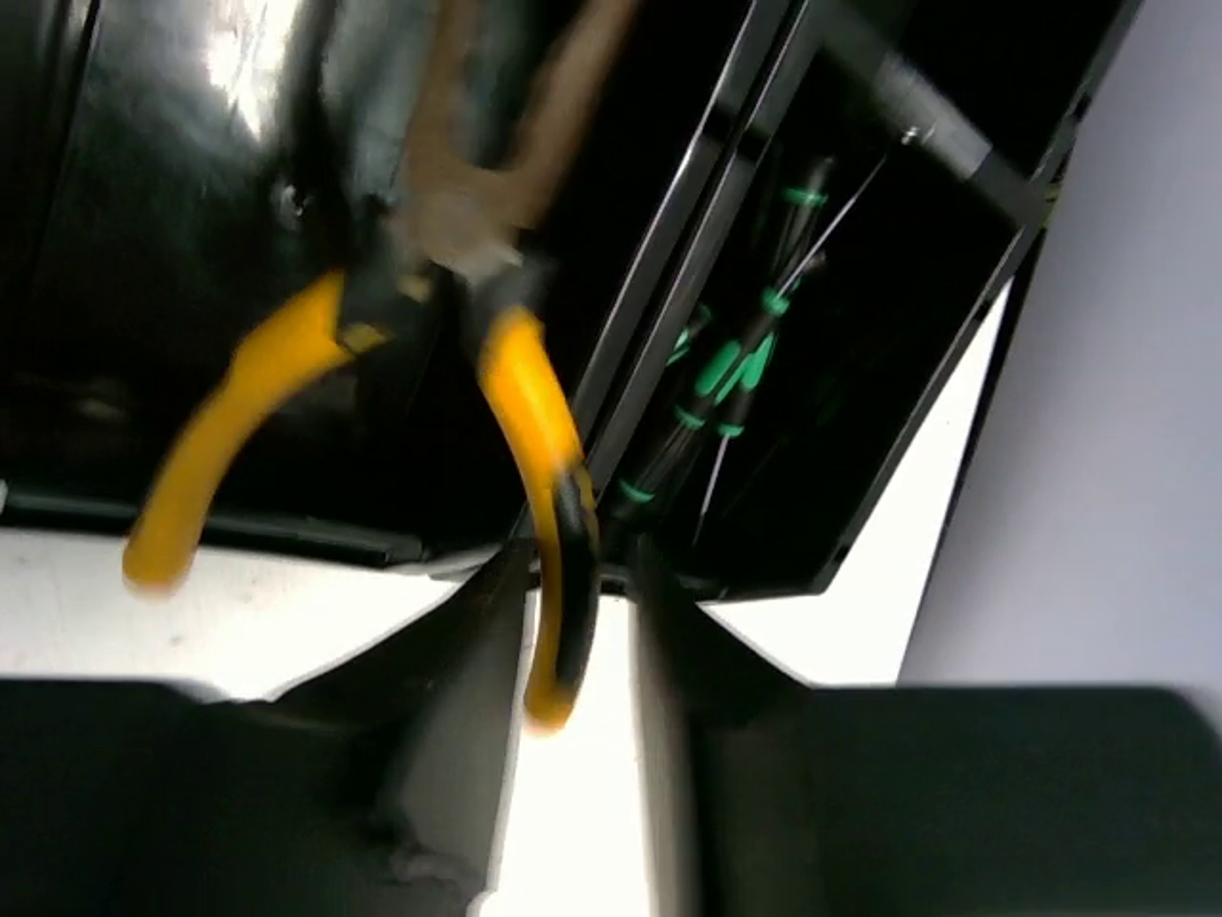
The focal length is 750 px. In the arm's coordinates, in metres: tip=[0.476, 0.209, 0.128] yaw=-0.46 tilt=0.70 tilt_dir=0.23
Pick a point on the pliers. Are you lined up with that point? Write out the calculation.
Pliers: at (447, 239)
Spot straight below the gripper: (470, 452)
Offset right in the image ≈ -0.016 m
Offset up in the image ≈ 0.060 m
Image right, in the arm's axes = (cos(yaw), sin(yaw)) = (cos(-0.46), sin(-0.46)) = (0.896, -0.444)
Image up, in the arm's axes = (-sin(yaw), cos(yaw)) = (0.444, 0.896)
Move = offset right · image right + offset up · image up = -0.016 · (0.896, -0.444) + 0.060 · (0.444, 0.896) = (0.012, 0.061) m
Goal = tip + move = (0.476, 0.209) + (0.012, 0.061) = (0.488, 0.270) m
Distance to move = √(0.012² + 0.061²) = 0.062 m
Lined up (within 0.02 m)? 0.062 ≥ 0.02, so no
